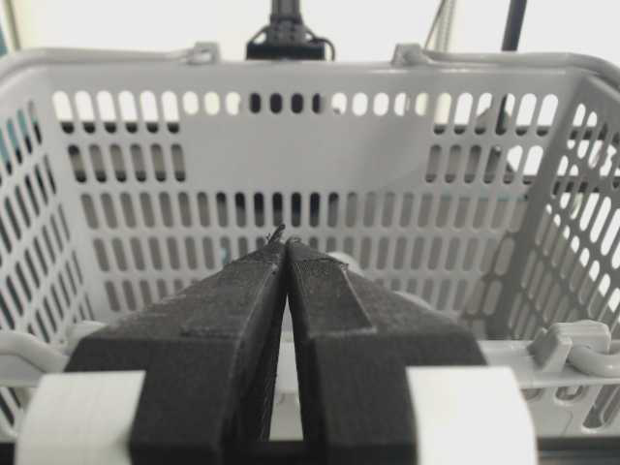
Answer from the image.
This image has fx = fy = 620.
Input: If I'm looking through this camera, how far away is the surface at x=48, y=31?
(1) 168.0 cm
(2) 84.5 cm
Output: 2
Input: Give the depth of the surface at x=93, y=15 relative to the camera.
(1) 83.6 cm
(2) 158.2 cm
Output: 1
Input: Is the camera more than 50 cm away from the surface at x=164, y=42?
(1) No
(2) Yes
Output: 2
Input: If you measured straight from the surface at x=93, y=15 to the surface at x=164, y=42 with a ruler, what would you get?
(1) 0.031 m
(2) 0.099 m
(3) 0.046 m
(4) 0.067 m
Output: 2
